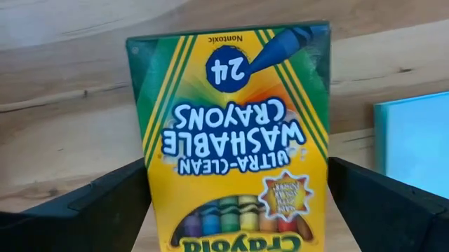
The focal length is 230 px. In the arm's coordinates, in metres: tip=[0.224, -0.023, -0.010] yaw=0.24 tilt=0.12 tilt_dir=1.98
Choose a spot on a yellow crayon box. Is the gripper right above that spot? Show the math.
Yellow crayon box: pixel (235, 133)
Spot straight below the gripper: (247, 167)
Error right in the picture ≈ -0.006 m
Error up in the picture ≈ 0.022 m
Picture right, in the arm's axes = (cos(yaw), sin(yaw)) = (cos(0.24), sin(0.24)) = (0.971, 0.238)
Picture up, in the arm's axes = (-sin(yaw), cos(yaw)) = (-0.238, 0.971)
Move = error right × picture right + error up × picture up = -0.006 × (0.971, 0.238) + 0.022 × (-0.238, 0.971) = (-0.011, 0.020) m
Goal = tip + move = (0.224, -0.023) + (-0.011, 0.020) = (0.213, -0.003) m
Distance to move = √((-0.011)² + 0.020²) = 0.023 m
Lined up (within 0.02 m)? 0.023 ≥ 0.02, so no
